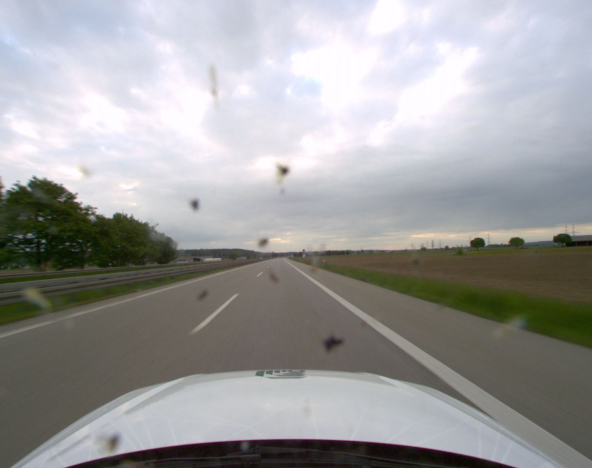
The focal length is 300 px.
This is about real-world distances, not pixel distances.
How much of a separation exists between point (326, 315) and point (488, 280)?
114 feet

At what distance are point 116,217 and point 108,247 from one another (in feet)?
28.0

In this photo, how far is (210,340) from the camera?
5.50m

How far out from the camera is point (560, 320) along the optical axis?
5.99m

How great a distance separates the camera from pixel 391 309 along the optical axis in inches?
347

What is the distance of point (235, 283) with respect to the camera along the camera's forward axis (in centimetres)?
1858

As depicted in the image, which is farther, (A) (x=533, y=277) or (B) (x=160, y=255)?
(B) (x=160, y=255)

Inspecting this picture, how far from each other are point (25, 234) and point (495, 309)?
41.4m

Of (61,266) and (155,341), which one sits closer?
(155,341)

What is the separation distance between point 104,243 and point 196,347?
4711cm

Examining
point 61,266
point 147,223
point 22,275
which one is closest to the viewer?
point 22,275

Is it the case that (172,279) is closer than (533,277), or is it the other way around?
(172,279)

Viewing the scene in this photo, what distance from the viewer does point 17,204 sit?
33.0 m

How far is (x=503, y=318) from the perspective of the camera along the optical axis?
287 inches

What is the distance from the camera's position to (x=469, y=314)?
8060 millimetres

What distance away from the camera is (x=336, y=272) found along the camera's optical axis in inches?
1090

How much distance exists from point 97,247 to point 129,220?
12758mm

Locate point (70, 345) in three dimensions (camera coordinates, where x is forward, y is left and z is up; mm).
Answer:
(5126, 4098, -1985)

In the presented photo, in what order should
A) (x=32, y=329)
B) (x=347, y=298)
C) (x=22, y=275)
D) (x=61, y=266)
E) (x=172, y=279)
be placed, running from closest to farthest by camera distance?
(x=32, y=329)
(x=347, y=298)
(x=172, y=279)
(x=22, y=275)
(x=61, y=266)

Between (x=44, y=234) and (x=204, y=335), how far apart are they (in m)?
42.5

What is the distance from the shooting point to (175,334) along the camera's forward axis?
19.6 feet

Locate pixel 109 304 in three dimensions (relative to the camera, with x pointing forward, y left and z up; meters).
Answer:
(10.12, 6.57, -2.43)

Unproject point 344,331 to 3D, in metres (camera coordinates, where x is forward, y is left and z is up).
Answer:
(6.22, -0.98, -1.98)
